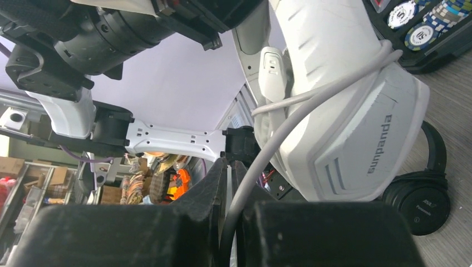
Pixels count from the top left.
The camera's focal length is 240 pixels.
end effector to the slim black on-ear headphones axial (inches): 1.9
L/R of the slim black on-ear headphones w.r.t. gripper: right
